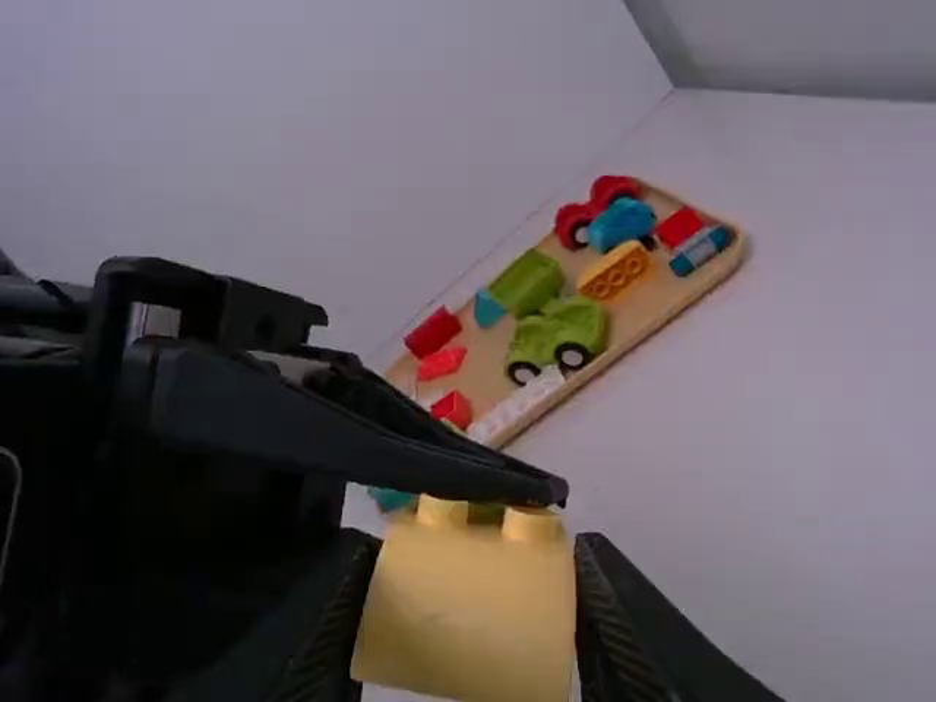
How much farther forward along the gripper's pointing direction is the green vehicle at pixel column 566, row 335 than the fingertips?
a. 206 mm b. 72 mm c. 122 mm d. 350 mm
d
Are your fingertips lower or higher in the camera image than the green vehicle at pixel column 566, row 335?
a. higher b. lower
b
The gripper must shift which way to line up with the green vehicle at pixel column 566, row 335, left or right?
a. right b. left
a
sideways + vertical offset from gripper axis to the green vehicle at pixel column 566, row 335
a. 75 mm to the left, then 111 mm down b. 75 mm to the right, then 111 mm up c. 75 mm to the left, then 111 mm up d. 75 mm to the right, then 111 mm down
d
